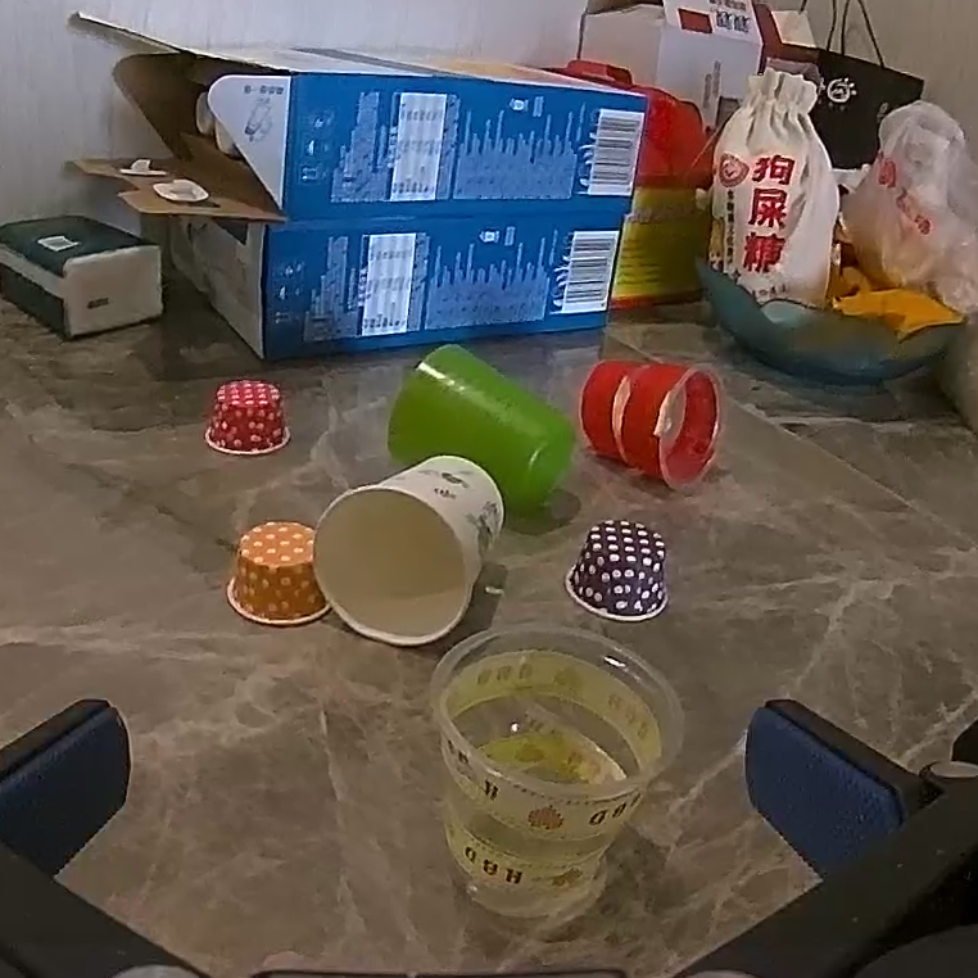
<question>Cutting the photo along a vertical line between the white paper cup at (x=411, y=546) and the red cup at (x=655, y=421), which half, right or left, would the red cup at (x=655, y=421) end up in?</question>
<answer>Right</answer>
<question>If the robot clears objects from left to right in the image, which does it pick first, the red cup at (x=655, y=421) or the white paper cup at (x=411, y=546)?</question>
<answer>The white paper cup</answer>
